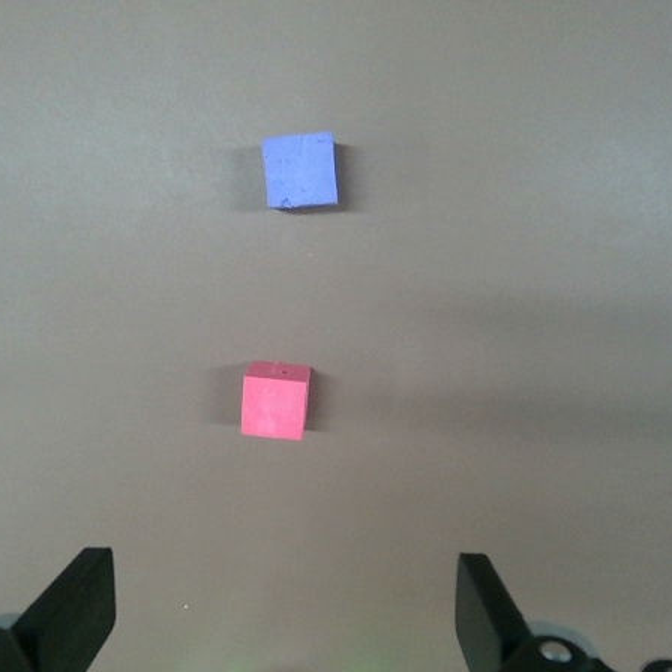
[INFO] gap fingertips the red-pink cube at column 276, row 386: 391 millimeters.
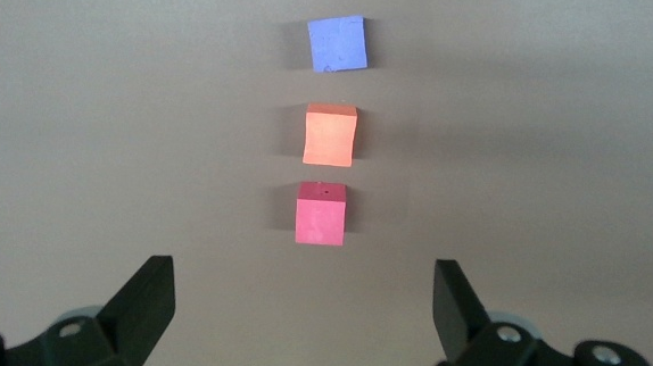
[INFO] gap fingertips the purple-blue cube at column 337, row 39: 369 millimeters.
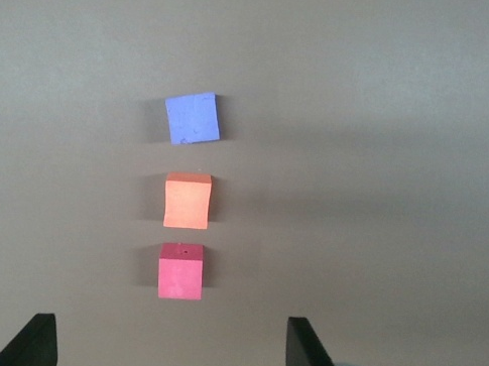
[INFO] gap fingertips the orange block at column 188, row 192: 355 millimeters.
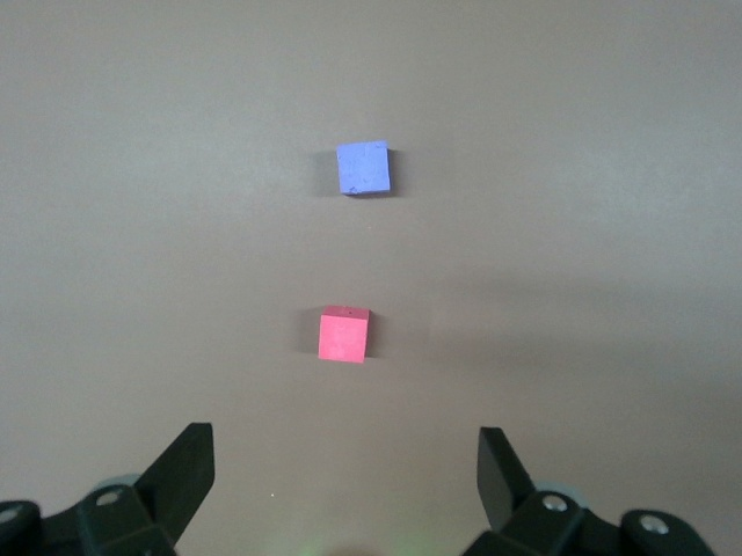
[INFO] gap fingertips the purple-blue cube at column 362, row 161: 438 millimeters.
